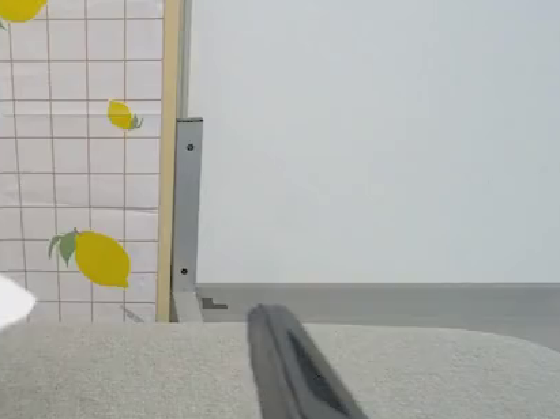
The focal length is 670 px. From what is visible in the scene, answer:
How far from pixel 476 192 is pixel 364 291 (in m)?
0.24

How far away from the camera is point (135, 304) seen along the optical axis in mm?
985

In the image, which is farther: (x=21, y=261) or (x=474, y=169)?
(x=474, y=169)

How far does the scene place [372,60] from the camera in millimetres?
1128

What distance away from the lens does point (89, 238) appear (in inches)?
36.97

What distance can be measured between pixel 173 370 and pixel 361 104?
31.33 inches

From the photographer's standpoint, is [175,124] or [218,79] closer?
[175,124]

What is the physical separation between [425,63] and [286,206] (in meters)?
0.30

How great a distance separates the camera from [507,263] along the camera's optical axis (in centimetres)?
129.5

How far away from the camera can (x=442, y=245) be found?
4.137 ft

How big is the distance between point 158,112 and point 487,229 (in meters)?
0.63

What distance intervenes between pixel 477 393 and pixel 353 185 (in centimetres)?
75.4

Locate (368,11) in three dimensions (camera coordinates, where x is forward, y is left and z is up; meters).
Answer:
(1.100, -0.125, 0.293)

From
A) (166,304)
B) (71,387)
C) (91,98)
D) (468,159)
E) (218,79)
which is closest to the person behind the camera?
(71,387)

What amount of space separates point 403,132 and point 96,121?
51.8 cm

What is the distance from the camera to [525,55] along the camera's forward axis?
3.843ft

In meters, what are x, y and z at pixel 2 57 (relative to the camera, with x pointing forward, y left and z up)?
(0.835, 0.352, 0.201)

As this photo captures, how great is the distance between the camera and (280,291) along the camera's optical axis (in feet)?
4.03

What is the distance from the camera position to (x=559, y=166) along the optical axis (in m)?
1.25

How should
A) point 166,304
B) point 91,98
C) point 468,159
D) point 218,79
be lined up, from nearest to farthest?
point 91,98 → point 166,304 → point 218,79 → point 468,159

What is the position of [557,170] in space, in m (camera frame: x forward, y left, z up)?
(1.251, -0.434, 0.058)

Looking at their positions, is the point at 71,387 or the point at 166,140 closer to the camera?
the point at 71,387

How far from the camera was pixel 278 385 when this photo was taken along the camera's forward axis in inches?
3.73
